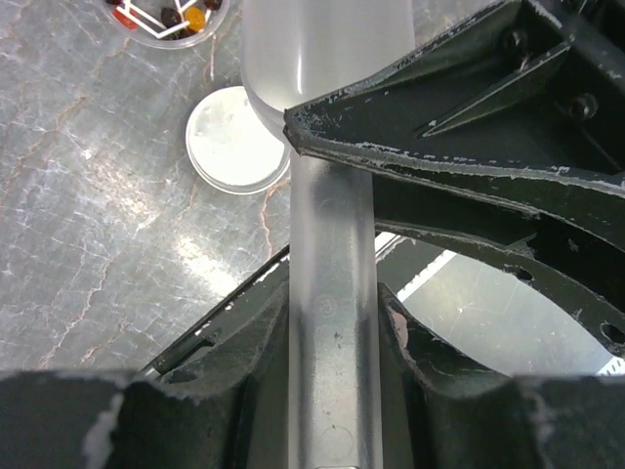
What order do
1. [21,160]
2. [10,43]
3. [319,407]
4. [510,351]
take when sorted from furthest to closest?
[510,351] → [21,160] → [10,43] → [319,407]

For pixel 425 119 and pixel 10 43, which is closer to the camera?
pixel 425 119

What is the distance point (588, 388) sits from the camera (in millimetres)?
32

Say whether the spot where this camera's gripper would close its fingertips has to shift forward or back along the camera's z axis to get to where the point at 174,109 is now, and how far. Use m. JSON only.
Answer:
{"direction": "forward", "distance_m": 0.183}

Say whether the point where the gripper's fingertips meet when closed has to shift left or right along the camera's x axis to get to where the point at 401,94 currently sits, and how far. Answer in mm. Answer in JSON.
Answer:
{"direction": "right", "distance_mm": 19}

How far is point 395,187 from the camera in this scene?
133 mm

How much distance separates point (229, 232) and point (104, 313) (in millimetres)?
122

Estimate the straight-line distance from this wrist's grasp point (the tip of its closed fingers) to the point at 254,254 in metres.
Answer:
0.244

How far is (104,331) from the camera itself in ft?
1.204

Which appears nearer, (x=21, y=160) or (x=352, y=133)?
(x=352, y=133)

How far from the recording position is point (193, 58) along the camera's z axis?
32.6 centimetres

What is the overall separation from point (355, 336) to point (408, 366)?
0.039m

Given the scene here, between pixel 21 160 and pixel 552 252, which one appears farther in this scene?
pixel 21 160

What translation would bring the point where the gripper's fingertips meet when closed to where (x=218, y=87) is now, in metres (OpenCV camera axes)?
(-0.081, -0.134, 0.187)

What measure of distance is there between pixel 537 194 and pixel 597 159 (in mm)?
24

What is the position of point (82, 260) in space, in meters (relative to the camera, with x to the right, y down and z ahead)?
(-0.182, 0.021, 0.345)

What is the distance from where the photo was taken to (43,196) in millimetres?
324

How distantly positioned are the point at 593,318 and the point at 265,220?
0.286 metres

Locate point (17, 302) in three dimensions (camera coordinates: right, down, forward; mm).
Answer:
(-229, 53, 340)

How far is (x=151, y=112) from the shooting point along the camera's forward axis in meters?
0.329

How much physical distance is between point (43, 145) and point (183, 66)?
0.115m

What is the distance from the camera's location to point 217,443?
0.054 metres

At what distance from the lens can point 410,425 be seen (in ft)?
0.179

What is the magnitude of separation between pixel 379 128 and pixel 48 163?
0.292 m

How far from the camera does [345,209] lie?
12.2 centimetres

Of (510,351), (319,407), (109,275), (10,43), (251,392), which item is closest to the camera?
(251,392)

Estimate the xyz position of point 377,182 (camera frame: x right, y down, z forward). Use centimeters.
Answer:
(2.1, -1.7, 13.4)
